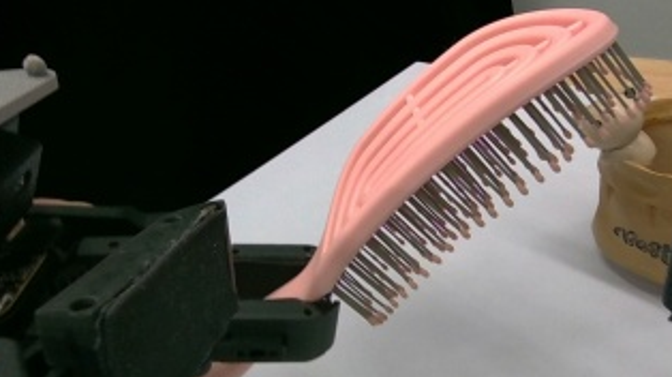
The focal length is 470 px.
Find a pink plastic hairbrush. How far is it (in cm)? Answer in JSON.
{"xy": [538, 80], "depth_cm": 11.9}
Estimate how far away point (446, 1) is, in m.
1.486
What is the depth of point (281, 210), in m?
0.420
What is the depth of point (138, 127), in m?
1.030
